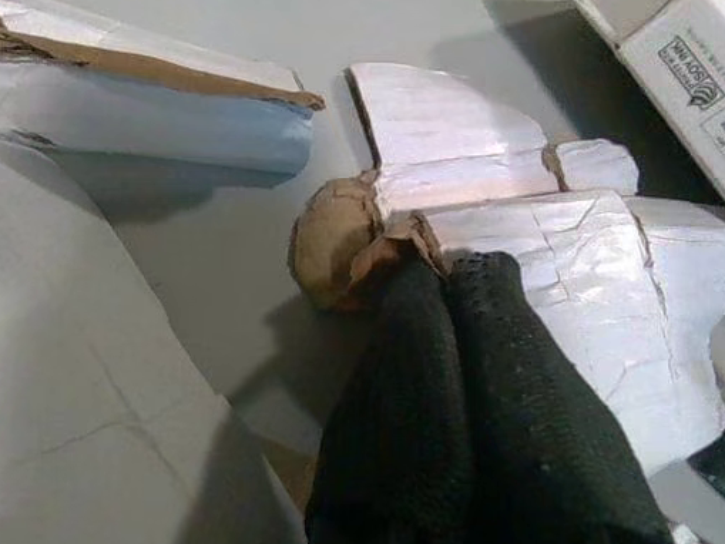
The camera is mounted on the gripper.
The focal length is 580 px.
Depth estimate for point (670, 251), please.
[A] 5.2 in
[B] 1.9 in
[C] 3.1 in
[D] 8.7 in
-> [A] 5.2 in
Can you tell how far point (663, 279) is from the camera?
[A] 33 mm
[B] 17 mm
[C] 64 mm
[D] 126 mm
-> [D] 126 mm
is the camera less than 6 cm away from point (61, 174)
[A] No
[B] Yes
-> [A] No
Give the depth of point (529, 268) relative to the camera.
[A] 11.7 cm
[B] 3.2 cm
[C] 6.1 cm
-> [A] 11.7 cm
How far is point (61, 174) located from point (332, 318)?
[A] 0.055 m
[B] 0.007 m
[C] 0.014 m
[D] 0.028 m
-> [A] 0.055 m
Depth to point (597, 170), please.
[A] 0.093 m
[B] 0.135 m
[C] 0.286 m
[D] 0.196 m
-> [B] 0.135 m
